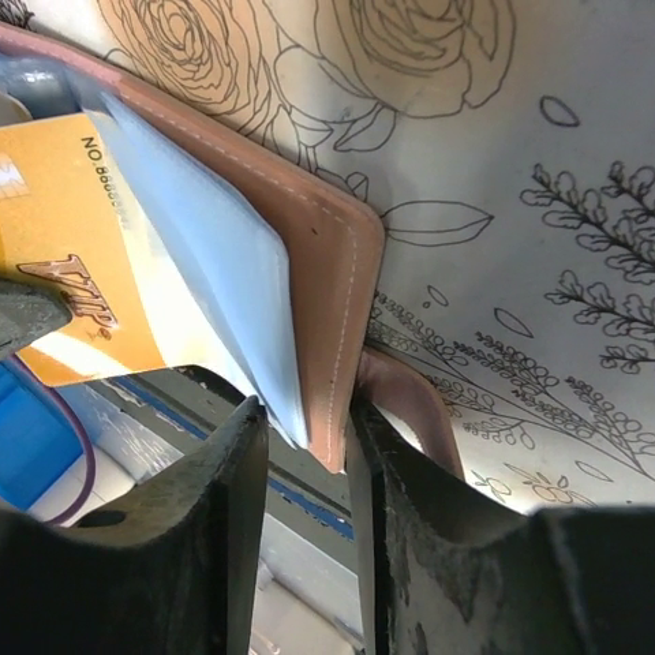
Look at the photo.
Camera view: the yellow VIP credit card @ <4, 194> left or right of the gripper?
Left.
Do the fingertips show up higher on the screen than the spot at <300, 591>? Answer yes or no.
Yes.
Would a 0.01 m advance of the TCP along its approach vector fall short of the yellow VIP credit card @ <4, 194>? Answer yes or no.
Yes.
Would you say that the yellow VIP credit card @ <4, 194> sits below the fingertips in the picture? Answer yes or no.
No.
